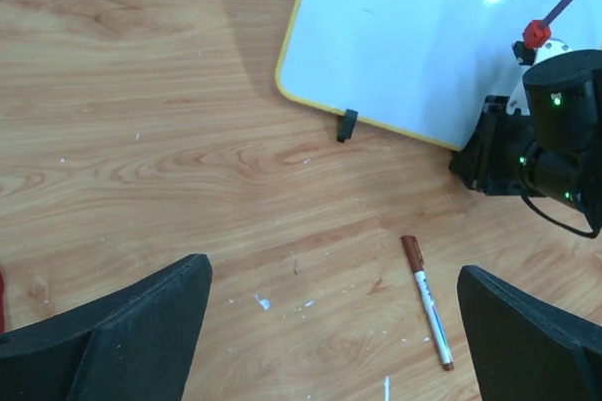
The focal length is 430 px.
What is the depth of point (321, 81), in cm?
46.8
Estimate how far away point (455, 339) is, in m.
0.44
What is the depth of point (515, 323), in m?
0.10
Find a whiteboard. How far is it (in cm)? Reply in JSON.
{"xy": [401, 37], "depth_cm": 46.4}
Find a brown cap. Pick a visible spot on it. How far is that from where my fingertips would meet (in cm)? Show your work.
Where the fingertips would meet: at (332, 269), depth ≈ 14.9 cm
Brown cap: at (409, 241), depth ≈ 45.5 cm
Forward = object depth - fingertip depth = 45.5 - 14.9 = 30.6 cm
Right of the fingertips ≈ 8.0 cm
Down from the fingertips ≈ 0.9 cm
Distance = √(forward² + right² + down²) = √(30.6² + 8.0² + 0.9²) = 31.6 cm
